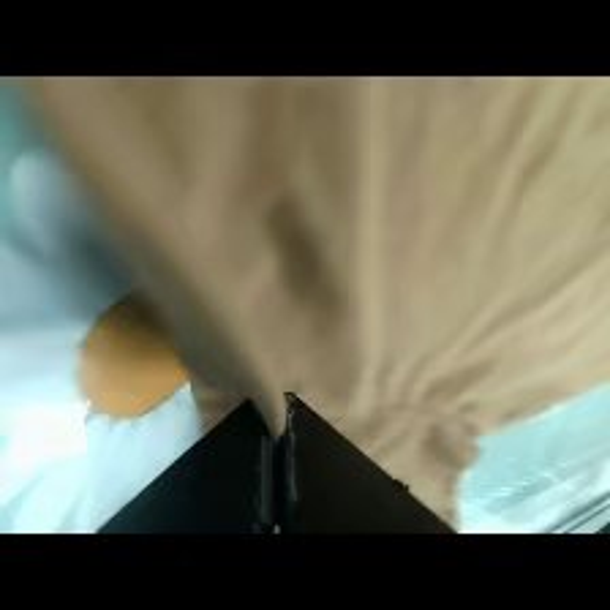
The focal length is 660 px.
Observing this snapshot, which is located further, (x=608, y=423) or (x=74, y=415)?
(x=608, y=423)

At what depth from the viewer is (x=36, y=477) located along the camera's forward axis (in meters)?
0.172

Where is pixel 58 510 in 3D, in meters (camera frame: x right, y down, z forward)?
(-0.063, 0.054, 0.182)

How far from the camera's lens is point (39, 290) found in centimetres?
15.0

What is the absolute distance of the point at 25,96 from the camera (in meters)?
0.129

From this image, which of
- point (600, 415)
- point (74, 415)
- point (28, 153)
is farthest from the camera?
point (600, 415)

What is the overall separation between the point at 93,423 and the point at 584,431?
0.411m

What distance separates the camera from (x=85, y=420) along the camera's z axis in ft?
0.574

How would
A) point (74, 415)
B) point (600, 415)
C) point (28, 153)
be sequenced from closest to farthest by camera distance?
1. point (28, 153)
2. point (74, 415)
3. point (600, 415)

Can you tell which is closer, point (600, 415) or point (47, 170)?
point (47, 170)

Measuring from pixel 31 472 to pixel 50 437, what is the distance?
0.42 inches

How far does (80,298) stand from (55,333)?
0.034 ft

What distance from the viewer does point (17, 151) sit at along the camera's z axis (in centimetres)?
13.3

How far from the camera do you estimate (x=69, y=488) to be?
18.1 cm

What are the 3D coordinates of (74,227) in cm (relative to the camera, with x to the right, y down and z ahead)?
(-4.7, -2.0, 14.8)

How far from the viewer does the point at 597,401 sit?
1.546ft

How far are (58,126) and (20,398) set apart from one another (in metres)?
0.066

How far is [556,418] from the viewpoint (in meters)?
0.429

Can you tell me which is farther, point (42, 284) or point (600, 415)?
point (600, 415)

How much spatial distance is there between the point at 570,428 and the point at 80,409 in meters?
0.387

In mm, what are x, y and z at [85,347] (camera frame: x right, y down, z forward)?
(-50, 8, 165)

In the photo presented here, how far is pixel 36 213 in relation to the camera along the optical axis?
0.464 feet
